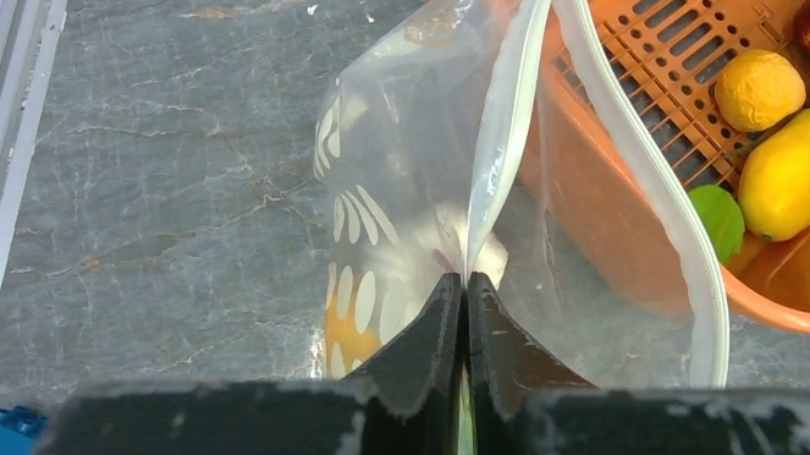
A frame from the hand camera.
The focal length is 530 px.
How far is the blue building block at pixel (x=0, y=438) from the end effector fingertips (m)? ~0.329 meters
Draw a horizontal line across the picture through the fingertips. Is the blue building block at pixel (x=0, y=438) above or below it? below
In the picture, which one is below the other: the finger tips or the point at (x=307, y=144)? the finger tips
